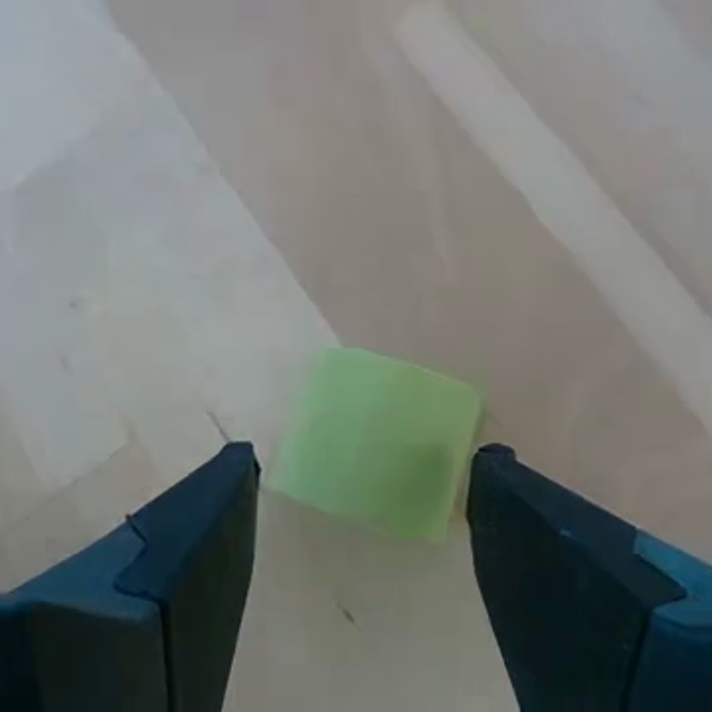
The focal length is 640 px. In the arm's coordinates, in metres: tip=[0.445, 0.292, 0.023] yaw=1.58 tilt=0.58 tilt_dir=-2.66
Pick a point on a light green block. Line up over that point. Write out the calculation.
Light green block: at (370, 463)
Going straight down, the gripper lands at: (380, 471)
Gap right in the image: about -0.002 m
Gap up in the image: about 0.002 m
Image right, in the arm's axes = (cos(yaw), sin(yaw)) = (cos(1.58), sin(1.58)) = (-0.009, 1.000)
Image up, in the arm's axes = (-sin(yaw), cos(yaw)) = (-1.000, -0.009)
Move = gap right * image right + gap up * image up = -0.002 * (-0.009, 1.000) + 0.002 * (-1.000, -0.009) = (-0.002, -0.002) m
New position = tip + move = (0.445, 0.292) + (-0.002, -0.002) = (0.443, 0.290) m
Length of the move = sqrt((-0.002)^2 + (-0.002)^2) = 0.003 m
Lined up already (within 0.02 m)? 0.003 < 0.02, so yes
